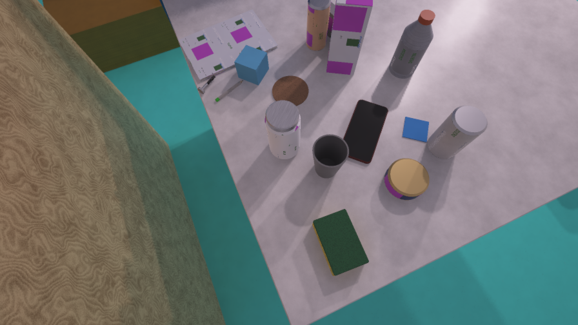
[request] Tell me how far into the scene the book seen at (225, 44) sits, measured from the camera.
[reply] around 79.0 centimetres
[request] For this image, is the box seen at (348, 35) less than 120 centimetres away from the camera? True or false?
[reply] true
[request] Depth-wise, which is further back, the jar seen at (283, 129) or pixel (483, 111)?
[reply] pixel (483, 111)
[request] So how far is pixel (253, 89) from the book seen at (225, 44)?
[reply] around 16.2 centimetres
